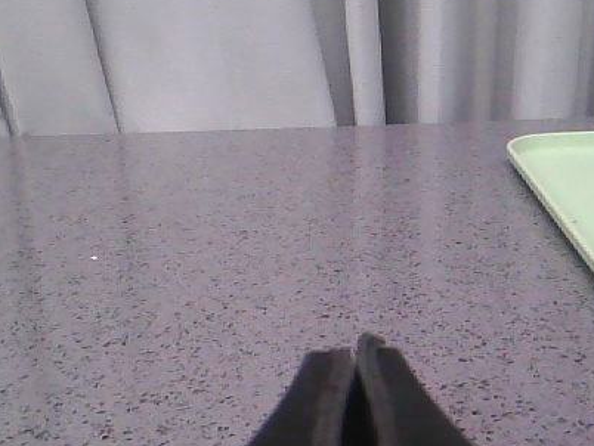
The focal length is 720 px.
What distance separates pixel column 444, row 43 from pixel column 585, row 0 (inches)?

5.0 inches

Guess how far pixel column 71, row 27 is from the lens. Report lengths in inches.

24.4 inches

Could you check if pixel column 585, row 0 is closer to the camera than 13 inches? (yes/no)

No

